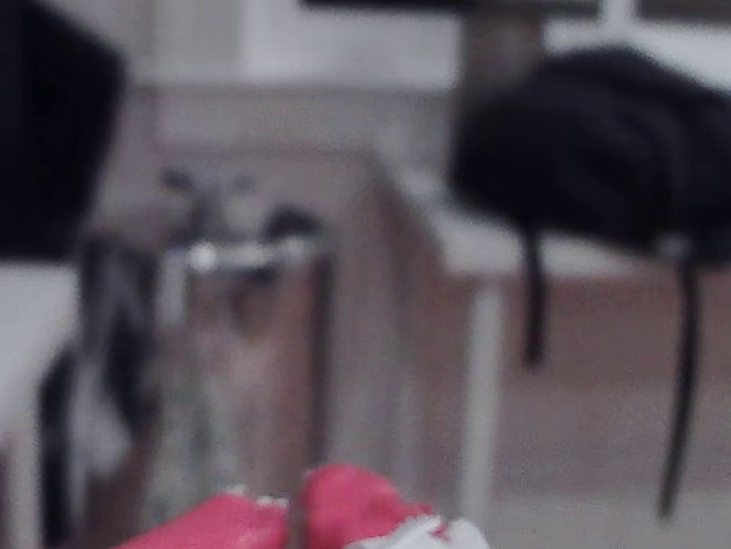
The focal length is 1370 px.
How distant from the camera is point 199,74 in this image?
65.04 inches

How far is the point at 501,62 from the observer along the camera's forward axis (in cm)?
139.9

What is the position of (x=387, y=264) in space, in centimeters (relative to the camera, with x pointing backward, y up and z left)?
(-173.3, 1.2, -2.8)

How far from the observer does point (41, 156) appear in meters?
1.32

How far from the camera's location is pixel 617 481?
1839 mm

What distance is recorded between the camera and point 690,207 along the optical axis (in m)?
1.24

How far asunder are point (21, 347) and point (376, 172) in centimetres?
82.4

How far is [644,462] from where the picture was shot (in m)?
1.83

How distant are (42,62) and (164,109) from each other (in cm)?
33.7

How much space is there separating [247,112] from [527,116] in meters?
0.46

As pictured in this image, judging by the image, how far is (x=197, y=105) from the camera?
1650 millimetres

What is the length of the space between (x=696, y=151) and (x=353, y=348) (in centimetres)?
64.3

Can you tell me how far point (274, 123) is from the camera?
1.66 meters

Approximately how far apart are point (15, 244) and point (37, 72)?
17.9 cm

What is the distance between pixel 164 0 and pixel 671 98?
2.261 feet

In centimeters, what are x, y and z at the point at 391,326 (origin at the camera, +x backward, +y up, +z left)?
(-175.6, -6.7, -3.5)

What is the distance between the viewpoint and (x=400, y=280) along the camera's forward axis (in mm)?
1725

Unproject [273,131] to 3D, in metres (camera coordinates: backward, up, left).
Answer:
(-1.668, 0.176, 0.113)
